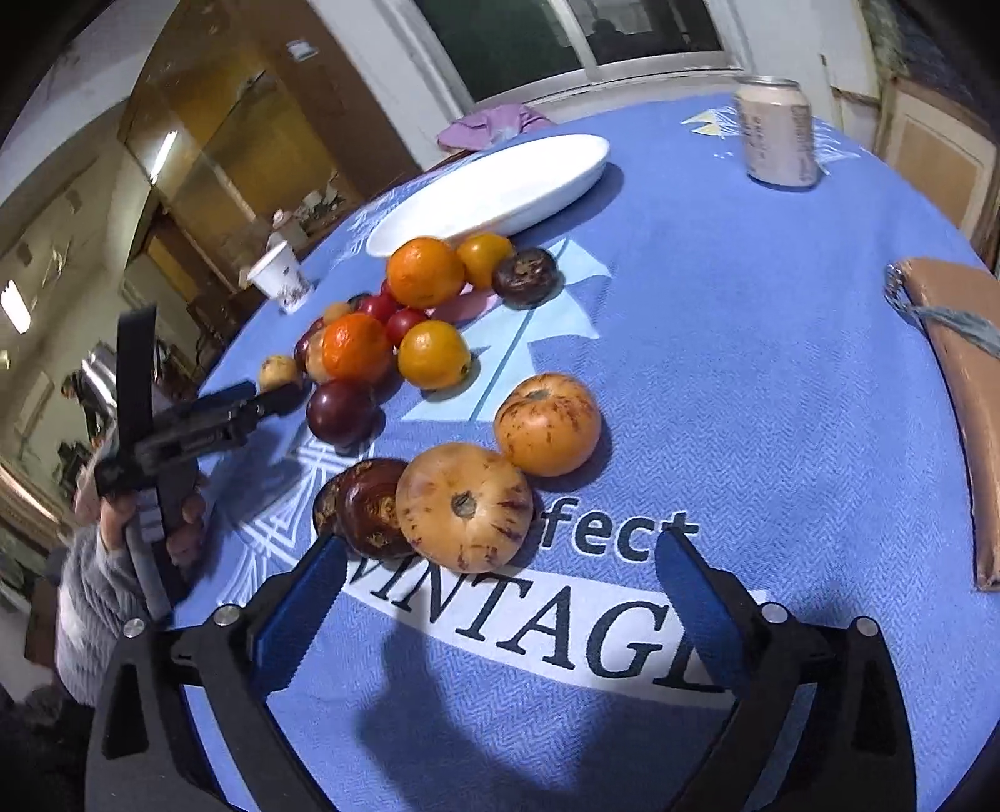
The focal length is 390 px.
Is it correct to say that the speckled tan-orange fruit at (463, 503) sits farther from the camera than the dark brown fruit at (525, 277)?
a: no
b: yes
a

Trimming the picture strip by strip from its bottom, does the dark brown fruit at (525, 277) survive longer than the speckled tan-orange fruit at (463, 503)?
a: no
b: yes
b

